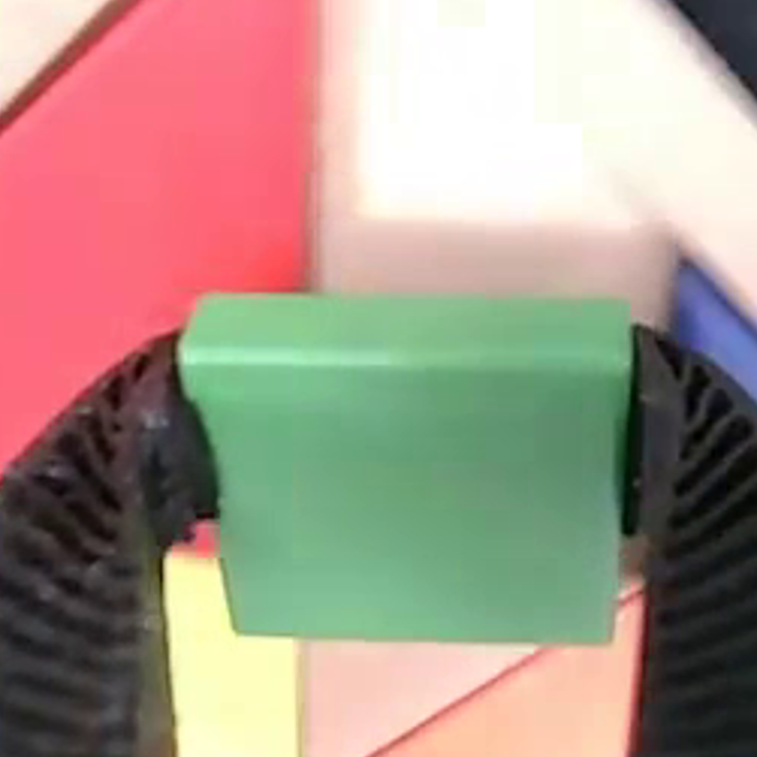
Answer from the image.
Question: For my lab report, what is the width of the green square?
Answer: roughly 0.037 metres

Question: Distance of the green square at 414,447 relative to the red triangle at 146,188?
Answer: roughly 0.035 metres

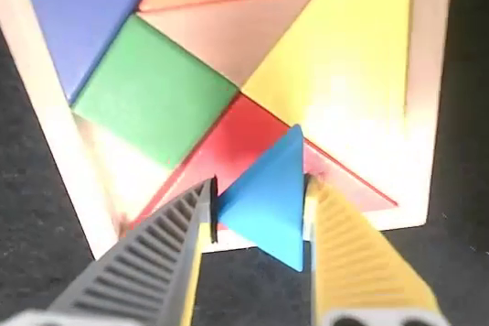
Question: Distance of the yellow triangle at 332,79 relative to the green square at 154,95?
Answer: roughly 0.055 metres

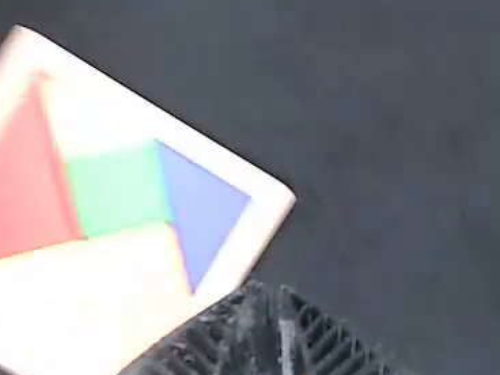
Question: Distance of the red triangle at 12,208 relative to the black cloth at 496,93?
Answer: roughly 0.205 metres

